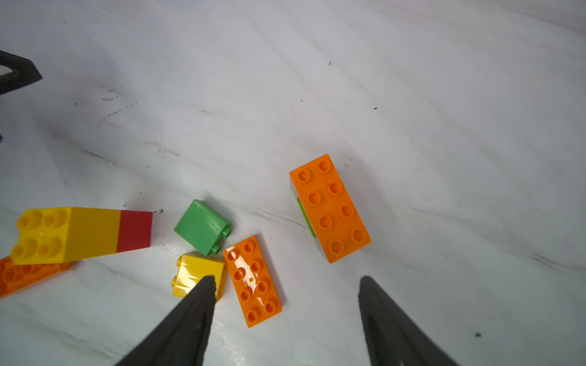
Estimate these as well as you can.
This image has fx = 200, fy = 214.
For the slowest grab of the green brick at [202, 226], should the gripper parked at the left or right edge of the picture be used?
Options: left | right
right
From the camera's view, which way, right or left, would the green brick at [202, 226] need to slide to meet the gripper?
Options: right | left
right
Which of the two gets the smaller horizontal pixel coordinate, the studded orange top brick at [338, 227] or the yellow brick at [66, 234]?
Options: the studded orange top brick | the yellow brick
the yellow brick
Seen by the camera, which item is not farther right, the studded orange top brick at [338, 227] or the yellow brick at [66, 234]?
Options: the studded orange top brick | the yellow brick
the yellow brick
